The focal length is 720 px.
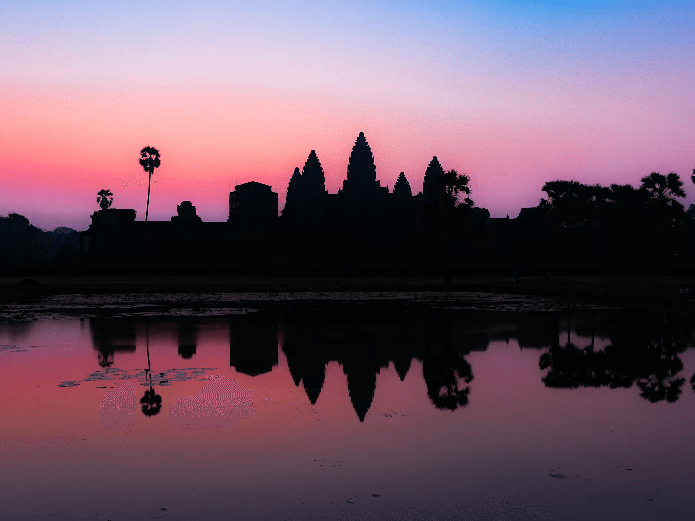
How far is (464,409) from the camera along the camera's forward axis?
9231 mm

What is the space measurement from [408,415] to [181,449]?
2.92 metres

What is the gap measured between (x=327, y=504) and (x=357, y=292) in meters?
34.2

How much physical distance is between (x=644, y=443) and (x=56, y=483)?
5.79 metres

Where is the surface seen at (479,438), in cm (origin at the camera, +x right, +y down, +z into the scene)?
(144, 194, 776)

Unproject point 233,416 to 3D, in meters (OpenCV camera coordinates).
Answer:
(-1.42, 1.94, 8.93)

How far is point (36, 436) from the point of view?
790 cm

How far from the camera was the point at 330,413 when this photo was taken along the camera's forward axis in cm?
908

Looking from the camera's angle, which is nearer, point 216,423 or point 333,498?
point 333,498

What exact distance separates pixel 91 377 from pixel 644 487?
8654 mm

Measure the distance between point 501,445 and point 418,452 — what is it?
0.92 meters

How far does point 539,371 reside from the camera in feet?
39.5

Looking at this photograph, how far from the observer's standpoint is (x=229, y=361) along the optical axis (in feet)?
44.2

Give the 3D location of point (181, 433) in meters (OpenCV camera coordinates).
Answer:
(-1.85, 1.93, 8.02)

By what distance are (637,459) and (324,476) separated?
10.1 feet

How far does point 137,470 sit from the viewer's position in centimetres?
666

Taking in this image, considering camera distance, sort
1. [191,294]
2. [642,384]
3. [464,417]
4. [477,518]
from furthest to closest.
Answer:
[191,294], [642,384], [464,417], [477,518]

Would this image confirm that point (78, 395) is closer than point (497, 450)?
No

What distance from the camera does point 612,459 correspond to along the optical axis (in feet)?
22.7

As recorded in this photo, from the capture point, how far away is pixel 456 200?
56255 mm

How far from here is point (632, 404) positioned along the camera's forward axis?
9.38 meters

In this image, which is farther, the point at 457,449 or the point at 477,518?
the point at 457,449

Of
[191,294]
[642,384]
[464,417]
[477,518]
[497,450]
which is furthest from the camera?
[191,294]
